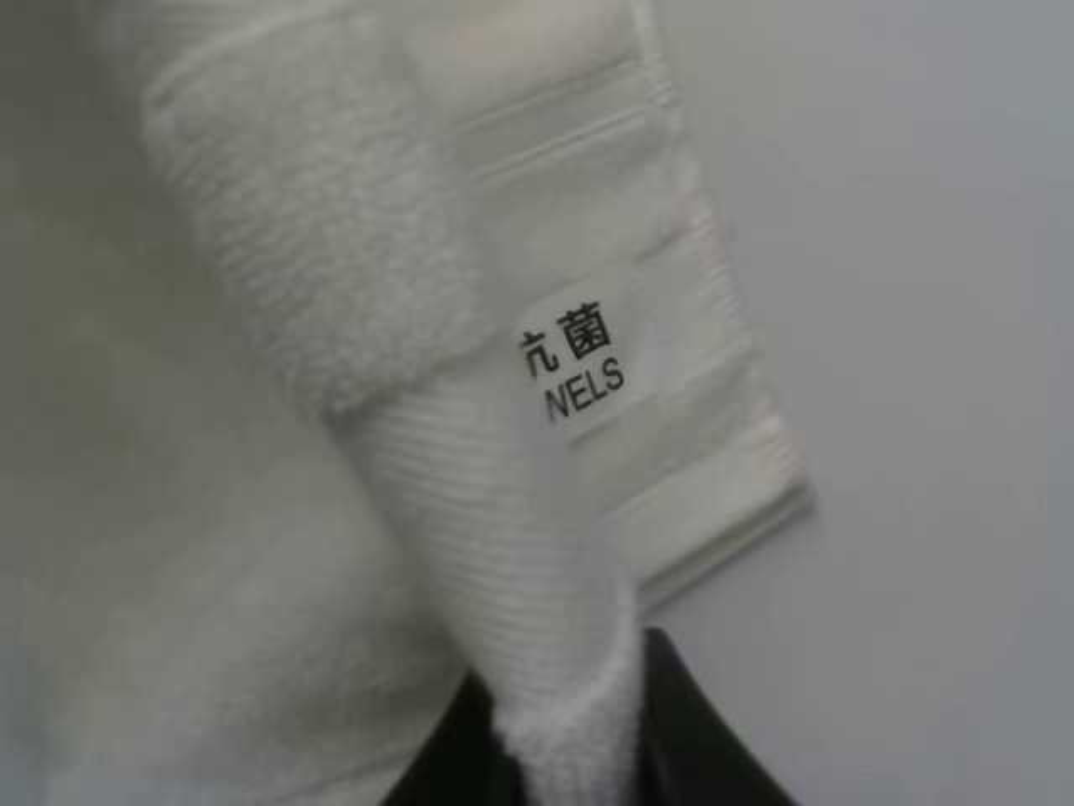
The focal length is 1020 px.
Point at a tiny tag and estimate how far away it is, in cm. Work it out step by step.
Pixel: (579, 334)
Endpoints: (562, 289), (618, 411)
Apparent span = sqrt((618 - 562)^2 + (411 - 289)^2) = 134 px
Real span ≈ 2.9 cm
Distance from the camera = focal length * real span / apparent span = 1020 * 2.9 / 134 = 22.1 cm
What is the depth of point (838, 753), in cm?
24.9
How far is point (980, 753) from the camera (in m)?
0.266
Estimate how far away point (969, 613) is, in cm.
26.3
